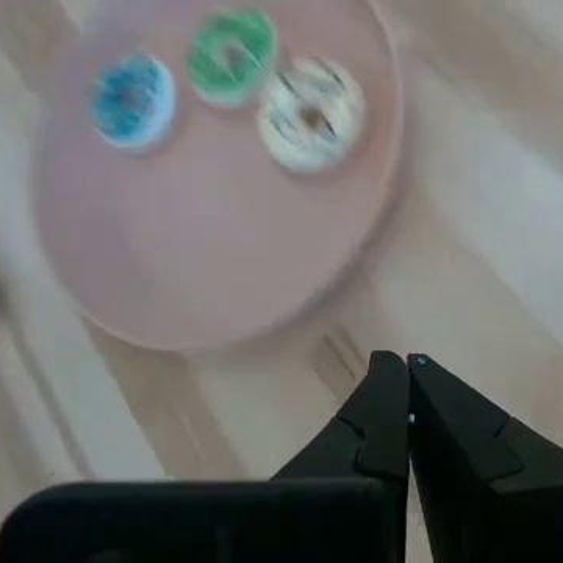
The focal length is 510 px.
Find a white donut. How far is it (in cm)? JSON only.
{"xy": [311, 116], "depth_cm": 21.6}
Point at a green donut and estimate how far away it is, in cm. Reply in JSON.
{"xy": [235, 41], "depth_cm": 23.7}
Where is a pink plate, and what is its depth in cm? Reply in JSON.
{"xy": [200, 241], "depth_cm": 24.3}
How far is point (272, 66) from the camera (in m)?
0.23
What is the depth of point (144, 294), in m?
0.24
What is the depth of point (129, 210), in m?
0.26
